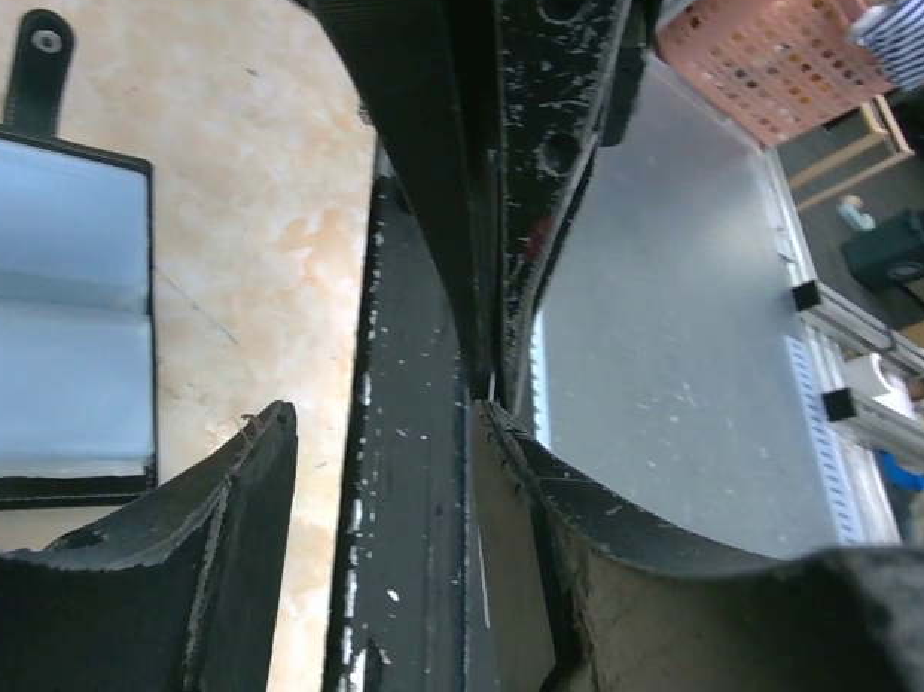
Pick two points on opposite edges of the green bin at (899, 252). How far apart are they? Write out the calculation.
True size ~ 33.9 cm
Edges: (886, 222), (905, 281)
Size in the image = sqrt((905 - 886)**2 + (281 - 222)**2) = 62 px
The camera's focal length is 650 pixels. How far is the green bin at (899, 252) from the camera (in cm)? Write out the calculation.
Depth = focal length * true size / size in the image = 650 * 33.9 / 62 = 355.4 cm
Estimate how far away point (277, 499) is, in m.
0.123
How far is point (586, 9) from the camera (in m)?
0.104
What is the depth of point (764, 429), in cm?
53.5
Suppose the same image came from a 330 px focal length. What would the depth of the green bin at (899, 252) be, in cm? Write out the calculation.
Depth = focal length * true size / size in the image = 330 * 33.9 / 62 = 180.4 cm
